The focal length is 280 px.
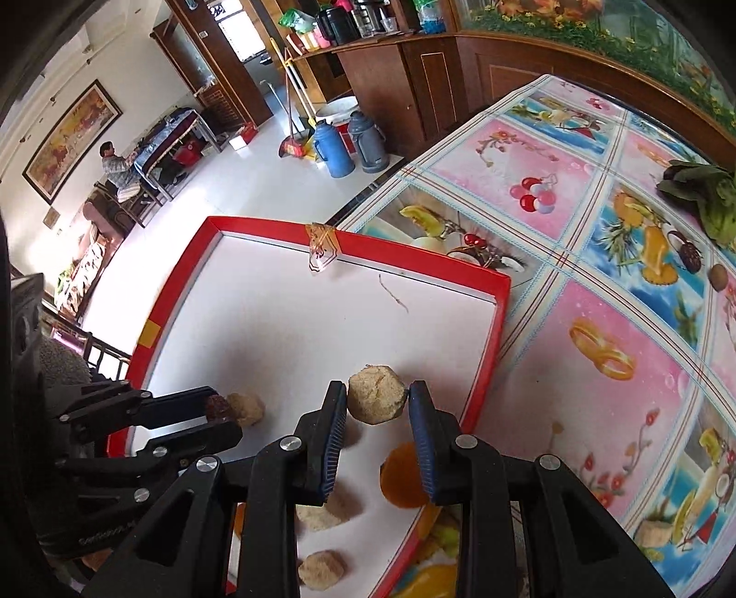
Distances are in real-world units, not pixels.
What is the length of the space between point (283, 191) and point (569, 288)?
189.1 cm

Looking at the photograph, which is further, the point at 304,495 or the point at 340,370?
the point at 340,370

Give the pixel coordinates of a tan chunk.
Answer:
(653,534)

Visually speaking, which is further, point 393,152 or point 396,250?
point 393,152

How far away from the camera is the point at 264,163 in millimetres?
1999

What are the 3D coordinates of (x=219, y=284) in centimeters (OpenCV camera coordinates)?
(-13.6, -2.8, 21.9)

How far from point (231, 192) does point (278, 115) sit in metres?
1.481

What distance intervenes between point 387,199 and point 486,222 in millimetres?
81

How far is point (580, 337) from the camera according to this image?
14.0 cm

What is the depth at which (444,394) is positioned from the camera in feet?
0.480

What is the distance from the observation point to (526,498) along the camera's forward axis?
6.4cm

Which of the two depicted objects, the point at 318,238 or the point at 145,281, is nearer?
the point at 318,238

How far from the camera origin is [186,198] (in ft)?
7.604

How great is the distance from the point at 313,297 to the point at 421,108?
135.1 centimetres

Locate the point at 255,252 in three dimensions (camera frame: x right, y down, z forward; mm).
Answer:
(-103, -55, 223)

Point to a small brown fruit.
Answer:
(718,277)

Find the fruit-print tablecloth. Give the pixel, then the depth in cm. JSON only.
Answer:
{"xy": [598, 295], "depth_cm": 14.5}

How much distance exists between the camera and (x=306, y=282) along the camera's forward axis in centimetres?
19.7

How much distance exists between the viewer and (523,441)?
128mm

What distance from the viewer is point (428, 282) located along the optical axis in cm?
17.4
